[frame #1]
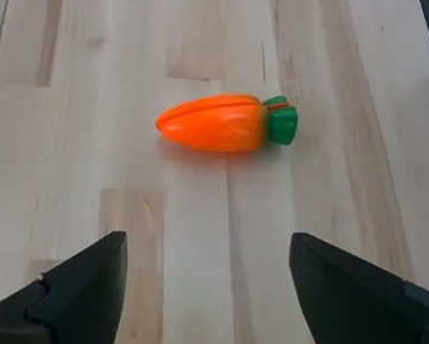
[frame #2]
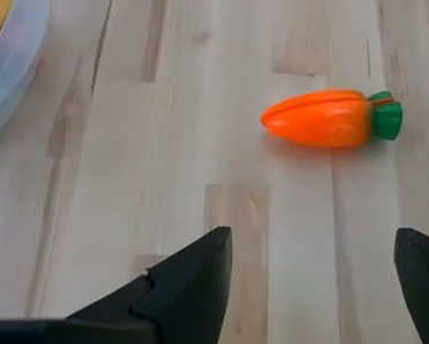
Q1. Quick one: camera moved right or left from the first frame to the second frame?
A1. left

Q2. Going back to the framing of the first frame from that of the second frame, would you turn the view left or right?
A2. right

